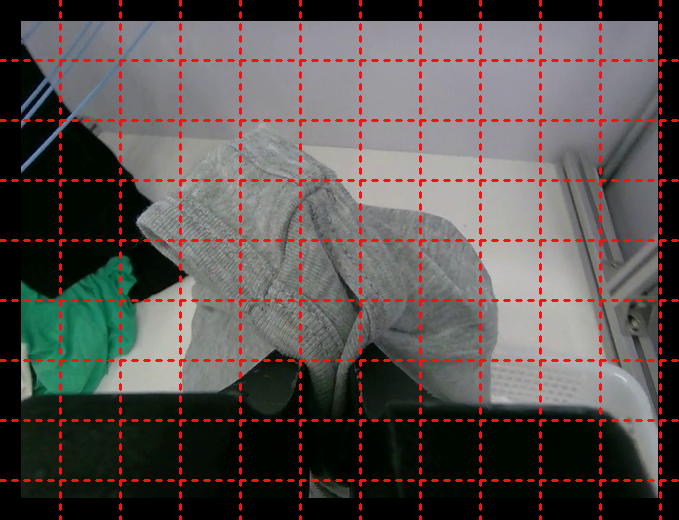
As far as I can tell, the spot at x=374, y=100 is 70.4 centimeters from the camera.
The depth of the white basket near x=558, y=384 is 45.0 centimeters.
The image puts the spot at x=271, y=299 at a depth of 9.9 centimeters.
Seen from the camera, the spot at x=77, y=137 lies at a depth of 59.2 centimeters.
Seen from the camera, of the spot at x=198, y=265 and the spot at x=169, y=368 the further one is the spot at x=169, y=368.
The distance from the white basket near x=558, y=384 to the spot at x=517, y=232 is 29.1 centimeters.
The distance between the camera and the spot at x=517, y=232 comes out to 66.1 centimeters.
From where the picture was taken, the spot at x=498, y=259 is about 63.2 centimeters away.
